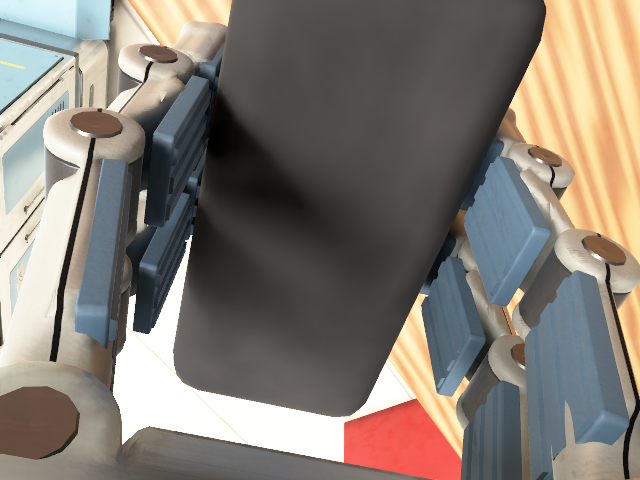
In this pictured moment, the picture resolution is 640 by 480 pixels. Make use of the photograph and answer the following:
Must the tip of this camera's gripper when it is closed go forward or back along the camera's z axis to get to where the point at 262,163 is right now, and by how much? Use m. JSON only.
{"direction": "back", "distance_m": 0.024}

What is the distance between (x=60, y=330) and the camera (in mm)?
64

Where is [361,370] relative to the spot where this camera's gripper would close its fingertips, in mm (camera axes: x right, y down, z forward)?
(9, 51, 12)

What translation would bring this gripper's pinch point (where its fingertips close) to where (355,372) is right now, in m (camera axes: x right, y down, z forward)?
(0.007, 0.052, 0.012)

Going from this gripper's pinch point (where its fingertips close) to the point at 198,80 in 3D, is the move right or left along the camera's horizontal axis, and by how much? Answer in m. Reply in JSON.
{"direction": "left", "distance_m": 0.027}

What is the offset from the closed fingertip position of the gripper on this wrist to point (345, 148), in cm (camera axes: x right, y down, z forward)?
(0.3, -0.3, -2.7)

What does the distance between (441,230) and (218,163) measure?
5.2 centimetres

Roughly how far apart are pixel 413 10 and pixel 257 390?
108 mm

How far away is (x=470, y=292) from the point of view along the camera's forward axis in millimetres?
132

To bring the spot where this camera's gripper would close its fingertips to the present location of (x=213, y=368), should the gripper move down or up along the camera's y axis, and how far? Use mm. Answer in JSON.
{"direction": "down", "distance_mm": 51}

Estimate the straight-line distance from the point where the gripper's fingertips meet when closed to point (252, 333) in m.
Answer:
0.04

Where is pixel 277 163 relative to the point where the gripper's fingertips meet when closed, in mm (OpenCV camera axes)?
(-11, 0, -25)

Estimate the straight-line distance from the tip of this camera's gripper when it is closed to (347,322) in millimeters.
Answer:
37

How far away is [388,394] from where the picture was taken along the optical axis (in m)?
1.86

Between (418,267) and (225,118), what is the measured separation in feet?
0.18

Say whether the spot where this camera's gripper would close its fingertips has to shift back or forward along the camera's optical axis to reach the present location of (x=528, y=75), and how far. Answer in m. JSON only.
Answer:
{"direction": "forward", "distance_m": 0.298}

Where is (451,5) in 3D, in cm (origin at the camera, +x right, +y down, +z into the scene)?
(2.3, -4.2, 10.5)

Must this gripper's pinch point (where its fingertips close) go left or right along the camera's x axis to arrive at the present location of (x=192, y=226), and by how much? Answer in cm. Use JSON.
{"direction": "left", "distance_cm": 3.5}

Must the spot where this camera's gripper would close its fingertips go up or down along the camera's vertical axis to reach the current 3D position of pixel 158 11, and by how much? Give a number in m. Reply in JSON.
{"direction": "up", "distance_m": 0.151}

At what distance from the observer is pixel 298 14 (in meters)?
0.11
